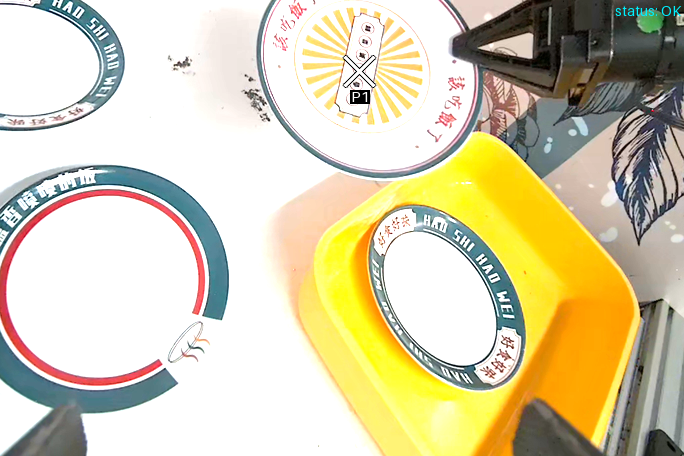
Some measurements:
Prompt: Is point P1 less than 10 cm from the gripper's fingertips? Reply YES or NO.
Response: NO

